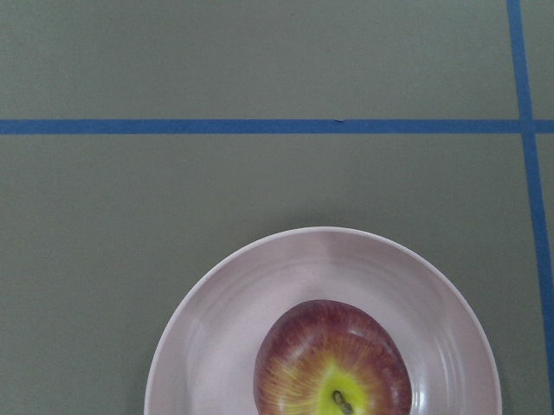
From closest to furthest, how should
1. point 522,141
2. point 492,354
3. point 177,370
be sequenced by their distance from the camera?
point 177,370 → point 492,354 → point 522,141

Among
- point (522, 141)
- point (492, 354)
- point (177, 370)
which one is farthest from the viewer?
point (522, 141)

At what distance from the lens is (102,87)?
26.5 centimetres

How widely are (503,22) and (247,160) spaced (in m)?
0.211

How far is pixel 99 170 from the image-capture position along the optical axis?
0.847 feet

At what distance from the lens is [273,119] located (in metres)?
0.269

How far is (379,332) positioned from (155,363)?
0.122 m

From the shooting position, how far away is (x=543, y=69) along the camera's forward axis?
0.285 meters

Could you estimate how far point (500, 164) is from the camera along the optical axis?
27.4 centimetres

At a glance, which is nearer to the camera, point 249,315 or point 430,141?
point 249,315

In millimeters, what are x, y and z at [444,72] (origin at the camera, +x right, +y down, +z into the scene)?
(117, -96, 280)

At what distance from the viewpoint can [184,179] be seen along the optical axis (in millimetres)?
260

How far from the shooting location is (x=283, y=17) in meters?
0.279

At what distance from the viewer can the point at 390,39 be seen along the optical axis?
281 millimetres

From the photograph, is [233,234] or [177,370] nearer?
[177,370]

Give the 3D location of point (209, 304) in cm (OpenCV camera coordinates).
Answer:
(-4.0, 5.6, 23.7)

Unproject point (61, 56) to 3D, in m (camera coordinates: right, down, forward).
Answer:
(-0.144, -0.102, 0.266)

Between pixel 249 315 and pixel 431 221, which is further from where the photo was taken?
pixel 431 221

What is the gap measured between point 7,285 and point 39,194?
5.9 cm

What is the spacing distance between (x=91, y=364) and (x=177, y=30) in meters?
0.222

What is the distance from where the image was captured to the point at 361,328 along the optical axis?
0.188 m

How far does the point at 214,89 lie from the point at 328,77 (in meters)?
0.078

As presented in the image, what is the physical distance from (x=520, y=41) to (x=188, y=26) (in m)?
0.236
